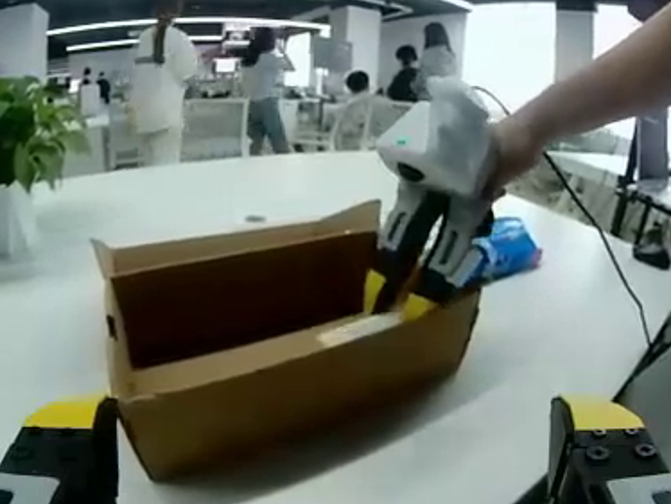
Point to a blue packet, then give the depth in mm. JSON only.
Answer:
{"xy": [510, 250], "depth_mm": 521}

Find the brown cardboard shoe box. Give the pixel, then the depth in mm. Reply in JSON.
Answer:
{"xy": [277, 363], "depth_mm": 221}

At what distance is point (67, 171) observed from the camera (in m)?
2.591

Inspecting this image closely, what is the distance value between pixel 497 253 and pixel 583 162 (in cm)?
189.5

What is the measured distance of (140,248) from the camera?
0.438m

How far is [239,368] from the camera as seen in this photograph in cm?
33.2

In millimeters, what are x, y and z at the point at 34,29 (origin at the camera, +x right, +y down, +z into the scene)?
(-4215, -3091, 3353)

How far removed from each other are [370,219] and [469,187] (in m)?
0.197

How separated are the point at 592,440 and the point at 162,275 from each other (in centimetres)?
32.8

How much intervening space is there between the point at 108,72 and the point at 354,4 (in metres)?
4.588

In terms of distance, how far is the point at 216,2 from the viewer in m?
5.279

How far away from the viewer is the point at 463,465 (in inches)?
9.61

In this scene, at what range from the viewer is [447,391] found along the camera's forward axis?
0.319m

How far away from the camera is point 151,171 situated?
40.17 inches

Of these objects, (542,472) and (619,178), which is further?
(619,178)

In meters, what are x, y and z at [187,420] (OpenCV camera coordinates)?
(-0.090, 0.104, 0.204)

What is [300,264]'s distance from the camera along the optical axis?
1.263 feet

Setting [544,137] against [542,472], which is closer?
[542,472]

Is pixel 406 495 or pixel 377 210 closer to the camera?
pixel 406 495
